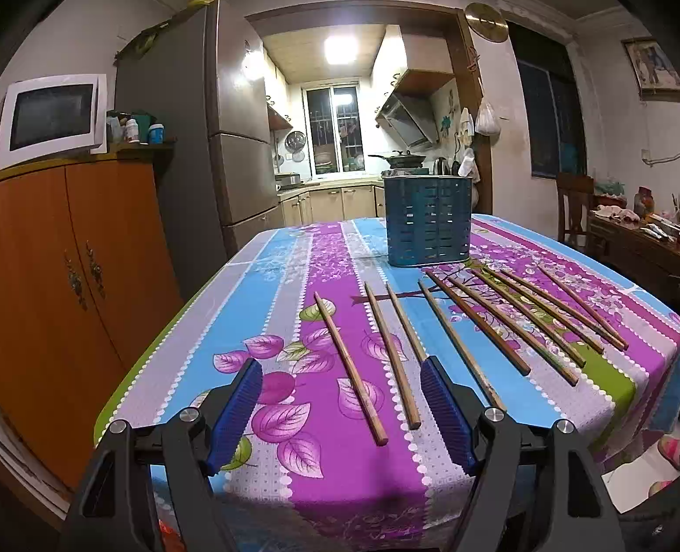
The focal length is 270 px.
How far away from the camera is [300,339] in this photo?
267 mm

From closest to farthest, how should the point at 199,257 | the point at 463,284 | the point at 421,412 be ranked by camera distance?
1. the point at 421,412
2. the point at 463,284
3. the point at 199,257

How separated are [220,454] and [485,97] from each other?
193.8cm

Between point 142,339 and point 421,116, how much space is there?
2607 millimetres

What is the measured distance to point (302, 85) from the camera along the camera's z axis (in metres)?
3.076

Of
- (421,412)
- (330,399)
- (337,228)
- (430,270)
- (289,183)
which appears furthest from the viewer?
(289,183)

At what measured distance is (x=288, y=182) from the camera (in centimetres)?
302.9

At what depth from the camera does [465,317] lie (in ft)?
0.882

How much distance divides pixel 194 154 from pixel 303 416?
100.4cm

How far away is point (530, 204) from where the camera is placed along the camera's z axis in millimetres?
1501

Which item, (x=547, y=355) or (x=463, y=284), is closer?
(x=547, y=355)

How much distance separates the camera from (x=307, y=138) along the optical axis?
3.354 meters

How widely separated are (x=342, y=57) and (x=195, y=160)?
8.649 ft

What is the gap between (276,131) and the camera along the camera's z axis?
3.244 m

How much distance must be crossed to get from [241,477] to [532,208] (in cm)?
207.6

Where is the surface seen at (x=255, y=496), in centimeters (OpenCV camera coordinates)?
(-5.0, 12.8, 11.2)

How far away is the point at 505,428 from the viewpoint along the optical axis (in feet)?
0.195

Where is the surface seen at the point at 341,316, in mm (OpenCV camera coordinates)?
(2, 45, 303)

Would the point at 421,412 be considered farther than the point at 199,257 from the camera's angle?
No

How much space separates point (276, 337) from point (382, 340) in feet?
0.364

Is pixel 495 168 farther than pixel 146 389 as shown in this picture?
Yes

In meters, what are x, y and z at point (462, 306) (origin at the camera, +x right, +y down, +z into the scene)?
(0.140, 0.034, 0.285)

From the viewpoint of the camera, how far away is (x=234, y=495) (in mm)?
111
